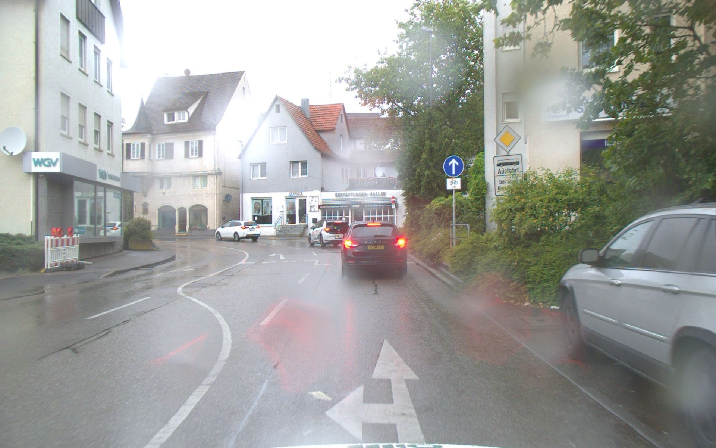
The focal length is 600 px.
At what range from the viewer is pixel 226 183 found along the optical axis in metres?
56.0

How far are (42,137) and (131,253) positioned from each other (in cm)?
1009

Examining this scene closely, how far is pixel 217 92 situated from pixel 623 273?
5763 cm

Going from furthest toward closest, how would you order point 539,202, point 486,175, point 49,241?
point 486,175
point 49,241
point 539,202

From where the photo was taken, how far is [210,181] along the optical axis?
55.1m

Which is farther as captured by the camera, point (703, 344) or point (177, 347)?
point (177, 347)

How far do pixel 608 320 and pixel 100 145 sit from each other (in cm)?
2574

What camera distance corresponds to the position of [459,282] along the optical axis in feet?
44.7

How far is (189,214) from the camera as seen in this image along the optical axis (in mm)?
55892

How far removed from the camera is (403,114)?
119 feet

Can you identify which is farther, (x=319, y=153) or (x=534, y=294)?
(x=319, y=153)

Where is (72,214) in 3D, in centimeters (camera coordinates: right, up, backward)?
(-1072, 20, -2217)

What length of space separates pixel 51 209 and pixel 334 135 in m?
36.4

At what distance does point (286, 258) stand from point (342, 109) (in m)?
34.8

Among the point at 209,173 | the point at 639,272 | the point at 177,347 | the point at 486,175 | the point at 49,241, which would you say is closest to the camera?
the point at 639,272

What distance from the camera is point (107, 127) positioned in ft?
90.7

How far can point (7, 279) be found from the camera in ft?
60.7

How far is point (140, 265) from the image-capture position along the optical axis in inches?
897

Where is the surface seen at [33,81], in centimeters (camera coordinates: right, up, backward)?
(-1134, 453, -2067)

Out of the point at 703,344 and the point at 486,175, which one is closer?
the point at 703,344

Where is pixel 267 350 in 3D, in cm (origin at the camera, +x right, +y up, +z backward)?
(-117, -149, -729)

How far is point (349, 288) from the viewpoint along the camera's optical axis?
1375 cm

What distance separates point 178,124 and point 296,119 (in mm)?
12622
